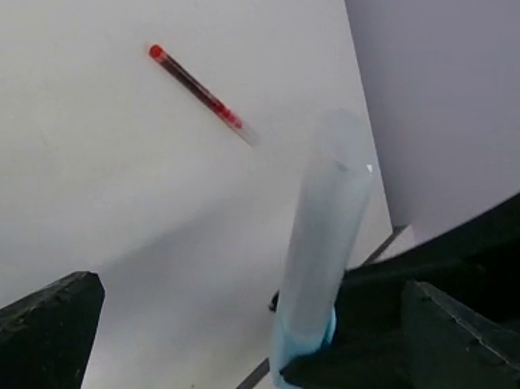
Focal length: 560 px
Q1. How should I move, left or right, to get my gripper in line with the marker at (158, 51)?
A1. left

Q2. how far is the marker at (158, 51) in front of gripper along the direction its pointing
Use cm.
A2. 29.6

